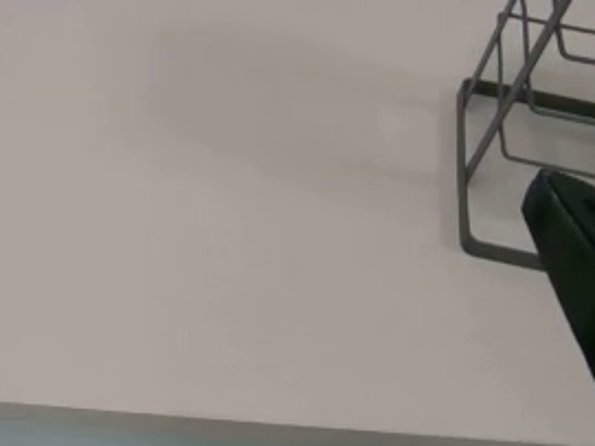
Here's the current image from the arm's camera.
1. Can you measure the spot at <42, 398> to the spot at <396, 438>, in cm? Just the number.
15.8
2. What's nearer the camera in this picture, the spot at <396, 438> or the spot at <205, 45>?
spot at <396, 438>
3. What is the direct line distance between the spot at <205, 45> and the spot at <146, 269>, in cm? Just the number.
20.4
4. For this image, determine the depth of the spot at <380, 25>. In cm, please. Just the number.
55.3
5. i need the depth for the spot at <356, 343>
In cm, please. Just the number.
35.2
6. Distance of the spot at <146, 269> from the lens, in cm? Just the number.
36.1
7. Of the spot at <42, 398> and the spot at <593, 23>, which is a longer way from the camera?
spot at <593, 23>
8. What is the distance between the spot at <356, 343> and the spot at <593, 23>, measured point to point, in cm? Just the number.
39.3
